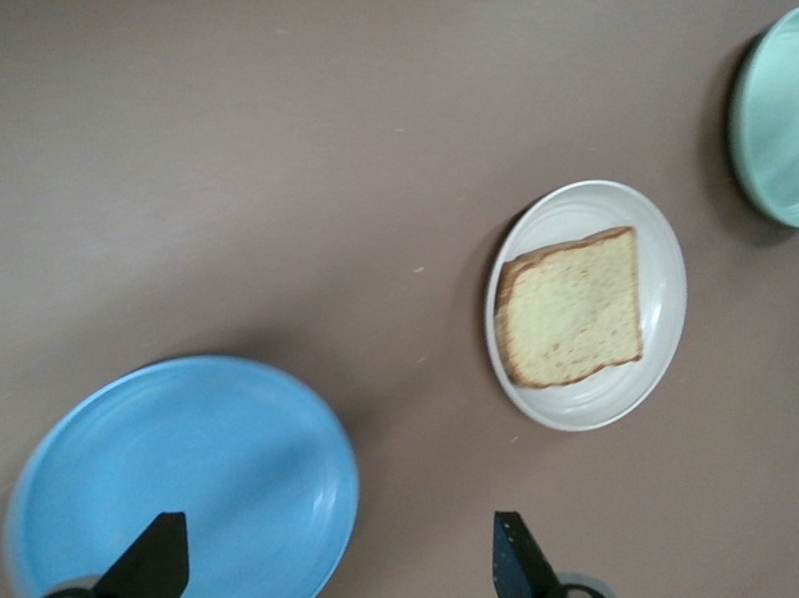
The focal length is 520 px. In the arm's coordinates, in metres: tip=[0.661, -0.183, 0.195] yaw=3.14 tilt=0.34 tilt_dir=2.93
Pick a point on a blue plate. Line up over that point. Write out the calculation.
Blue plate: pixel (220, 440)
Where the gripper would land: (265, 383)
Error right in the picture ≈ -0.031 m
Error up in the picture ≈ -0.037 m
Picture right, in the arm's axes = (cos(yaw), sin(yaw)) = (cos(3.14), sin(3.14)) = (-1.000, 0.002)
Picture up, in the arm's axes = (-sin(yaw), cos(yaw)) = (-0.002, -1.000)
Move = error right · picture right + error up · picture up = -0.031 · (-1.000, 0.002) + (-0.037) · (-0.002, -1.000) = (0.031, 0.037) m
Goal = tip + move = (0.661, -0.183) + (0.031, 0.037) = (0.692, -0.146) m
Length of the move = √(0.031² + 0.037²) = 0.048 m
Lined up before moving (within 0.02 m)? 0.048 ≥ 0.02, so no
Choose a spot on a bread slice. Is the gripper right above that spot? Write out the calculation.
Bread slice: pixel (568, 315)
Where the gripper would land: (265, 383)
Error right in the picture ≈ 0.240 m
Error up in the picture ≈ 0.027 m
Picture right, in the arm's axes = (cos(yaw), sin(yaw)) = (cos(3.14), sin(3.14)) = (-1.000, 0.002)
Picture up, in the arm's axes = (-sin(yaw), cos(yaw)) = (-0.002, -1.000)
Move = error right · picture right + error up · picture up = 0.240 · (-1.000, 0.002) + 0.027 · (-0.002, -1.000) = (-0.240, -0.027) m
Goal = tip + move = (0.661, -0.183) + (-0.240, -0.027) = (0.421, -0.210) m
Length of the move = √((-0.240)² + (-0.027)²) = 0.242 m
Lined up (within 0.02 m)? 0.242 ≥ 0.02, so no
